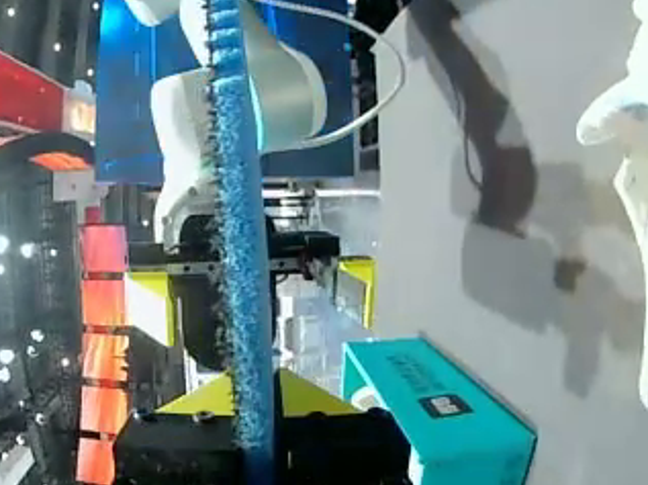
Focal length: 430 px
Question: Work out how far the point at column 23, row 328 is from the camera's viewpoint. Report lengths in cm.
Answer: Somewhere near 553.3 centimetres.

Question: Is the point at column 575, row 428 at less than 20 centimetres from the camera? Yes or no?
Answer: no

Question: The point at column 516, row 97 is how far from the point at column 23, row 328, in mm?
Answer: The distance is about 7237 millimetres.

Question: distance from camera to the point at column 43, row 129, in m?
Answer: Depth: 5.190 metres.

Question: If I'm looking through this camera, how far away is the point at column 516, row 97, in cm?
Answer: It's roughly 44.0 centimetres from the lens.

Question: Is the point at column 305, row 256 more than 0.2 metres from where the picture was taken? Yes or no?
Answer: yes

